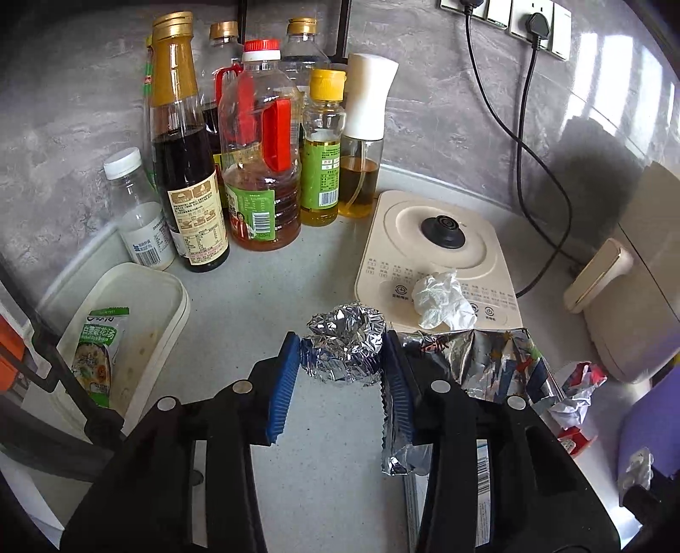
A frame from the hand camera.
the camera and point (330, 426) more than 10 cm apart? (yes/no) Yes.
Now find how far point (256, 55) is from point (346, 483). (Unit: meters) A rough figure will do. About 0.33 m.
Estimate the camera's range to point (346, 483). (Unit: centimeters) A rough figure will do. About 13 cm.
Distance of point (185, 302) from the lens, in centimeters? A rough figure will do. About 20 cm.
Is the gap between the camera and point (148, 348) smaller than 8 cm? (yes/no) No.
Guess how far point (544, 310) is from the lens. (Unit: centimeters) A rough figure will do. About 26 cm.
